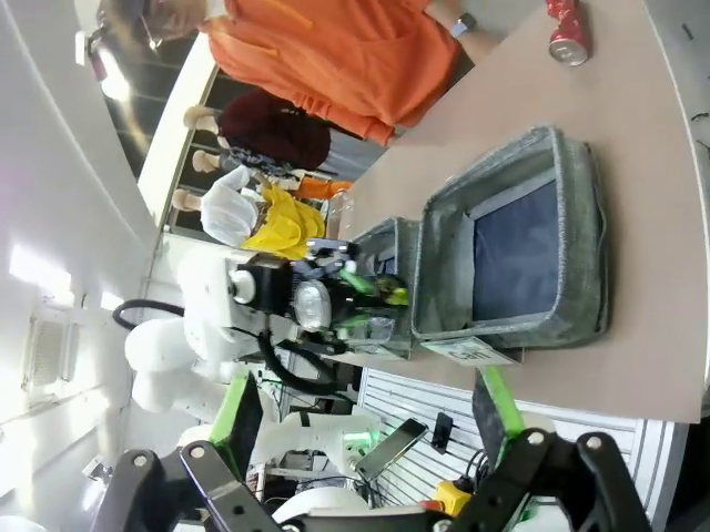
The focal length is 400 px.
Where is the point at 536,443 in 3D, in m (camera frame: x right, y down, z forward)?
(0.048, 0.046, 0.094)

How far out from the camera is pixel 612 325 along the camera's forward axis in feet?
1.11

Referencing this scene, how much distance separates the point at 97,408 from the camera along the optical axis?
358.7 centimetres

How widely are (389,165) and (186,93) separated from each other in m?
5.34

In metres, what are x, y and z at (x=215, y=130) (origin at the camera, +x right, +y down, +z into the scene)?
(-0.816, -0.840, 2.148)

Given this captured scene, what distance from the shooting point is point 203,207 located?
8.383 ft

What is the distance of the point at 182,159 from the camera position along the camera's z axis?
522.1 cm

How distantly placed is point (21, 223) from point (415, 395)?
2492mm

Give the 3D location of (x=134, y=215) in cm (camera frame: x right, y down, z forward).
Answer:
(-262.7, -69.5, 425.6)

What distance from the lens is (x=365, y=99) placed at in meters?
0.87

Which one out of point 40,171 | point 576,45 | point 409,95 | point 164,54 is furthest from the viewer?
point 164,54

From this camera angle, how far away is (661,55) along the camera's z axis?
11.49 inches

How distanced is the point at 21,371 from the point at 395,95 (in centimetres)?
284.6

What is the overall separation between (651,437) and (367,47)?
33.83 inches

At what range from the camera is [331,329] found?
1.478ft

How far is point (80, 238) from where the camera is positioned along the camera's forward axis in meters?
2.86

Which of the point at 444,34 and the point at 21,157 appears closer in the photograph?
the point at 444,34

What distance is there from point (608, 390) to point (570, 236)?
155 millimetres

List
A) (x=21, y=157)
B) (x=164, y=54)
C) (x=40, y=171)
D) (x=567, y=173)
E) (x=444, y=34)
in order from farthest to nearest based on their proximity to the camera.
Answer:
(x=164, y=54) > (x=40, y=171) > (x=21, y=157) > (x=444, y=34) > (x=567, y=173)

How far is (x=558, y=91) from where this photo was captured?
0.46m

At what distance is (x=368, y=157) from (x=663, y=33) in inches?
83.81

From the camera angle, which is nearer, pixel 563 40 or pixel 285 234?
pixel 563 40

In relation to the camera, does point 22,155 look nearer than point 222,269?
No
